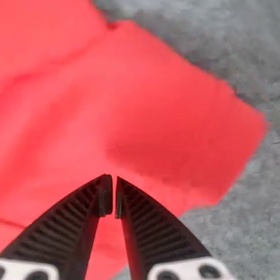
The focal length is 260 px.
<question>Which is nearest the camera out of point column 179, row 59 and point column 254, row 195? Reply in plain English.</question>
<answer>Point column 179, row 59, I think.</answer>
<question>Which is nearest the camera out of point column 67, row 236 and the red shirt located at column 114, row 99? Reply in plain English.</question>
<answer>Point column 67, row 236, I think.</answer>
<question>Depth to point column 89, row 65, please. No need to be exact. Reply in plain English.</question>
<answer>Close to 5 inches.</answer>
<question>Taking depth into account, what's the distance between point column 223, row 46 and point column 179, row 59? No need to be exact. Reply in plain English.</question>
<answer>About 1 inch apart.</answer>
